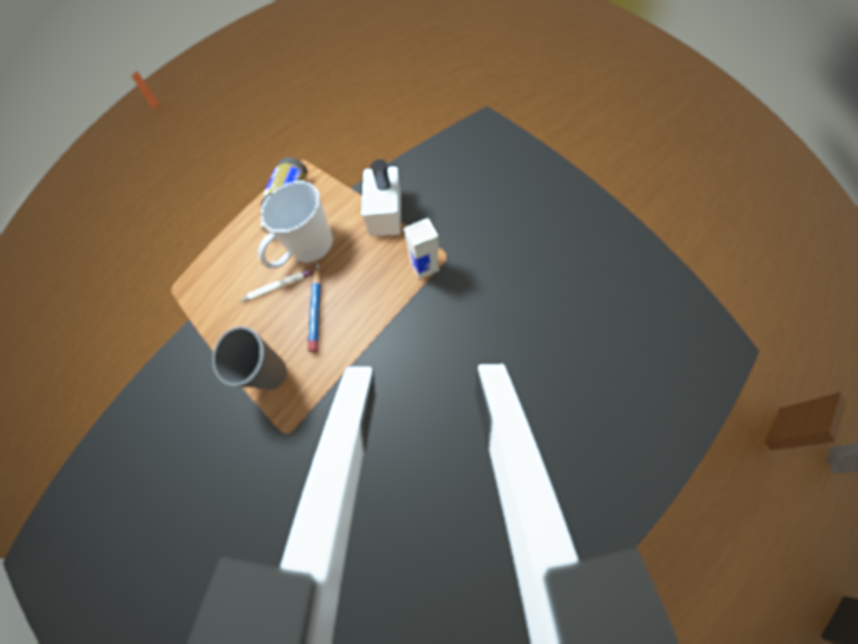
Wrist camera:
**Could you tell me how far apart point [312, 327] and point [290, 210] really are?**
19.5 centimetres

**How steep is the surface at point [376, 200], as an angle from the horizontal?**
1 degree

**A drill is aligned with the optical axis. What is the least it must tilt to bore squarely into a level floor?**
19 degrees

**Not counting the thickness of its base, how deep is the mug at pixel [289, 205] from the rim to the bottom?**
9.9 centimetres

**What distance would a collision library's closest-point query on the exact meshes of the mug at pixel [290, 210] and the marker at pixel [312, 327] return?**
1.2 centimetres

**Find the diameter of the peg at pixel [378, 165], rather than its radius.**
2.5 centimetres

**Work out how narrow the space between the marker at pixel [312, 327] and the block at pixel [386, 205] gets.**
9.1 centimetres

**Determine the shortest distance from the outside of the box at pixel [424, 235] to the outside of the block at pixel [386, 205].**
5.7 centimetres

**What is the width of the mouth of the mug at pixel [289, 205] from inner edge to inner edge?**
8.7 centimetres

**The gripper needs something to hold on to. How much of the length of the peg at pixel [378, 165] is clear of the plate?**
4.5 centimetres

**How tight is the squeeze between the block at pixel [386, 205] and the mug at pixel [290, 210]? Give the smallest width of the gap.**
5.6 centimetres

